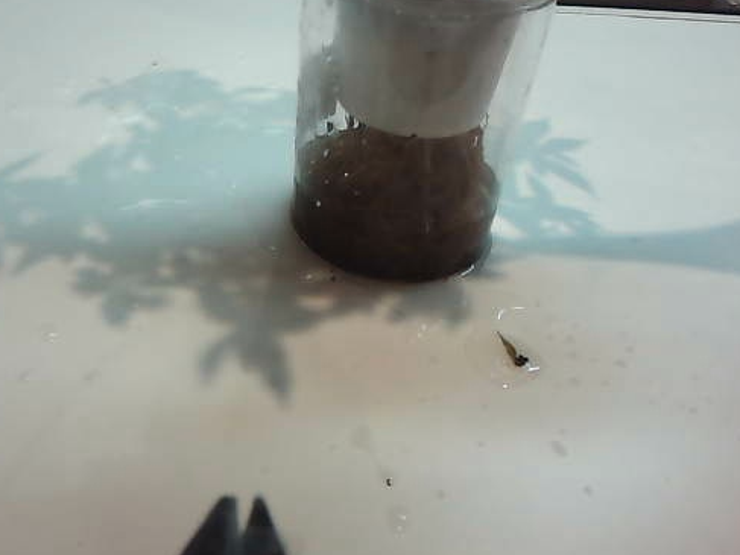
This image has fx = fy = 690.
the potted plant @ column 418, row 110 left-right relation to gripper:
right
the potted plant @ column 418, row 110 distance along gripper axis:
201 mm
